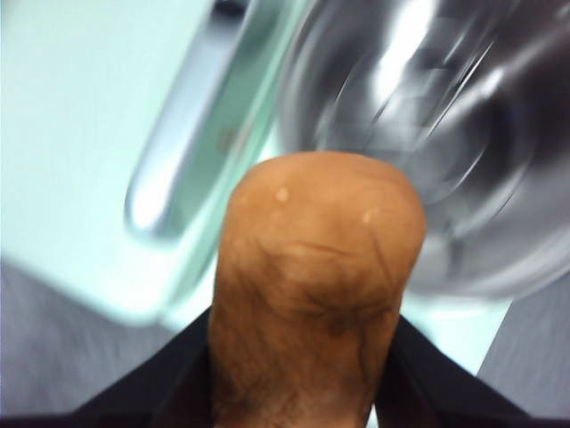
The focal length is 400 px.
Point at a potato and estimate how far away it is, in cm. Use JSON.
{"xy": [317, 285], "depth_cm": 7.7}
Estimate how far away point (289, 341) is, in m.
0.080
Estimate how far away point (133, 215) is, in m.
0.195
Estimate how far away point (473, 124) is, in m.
0.240
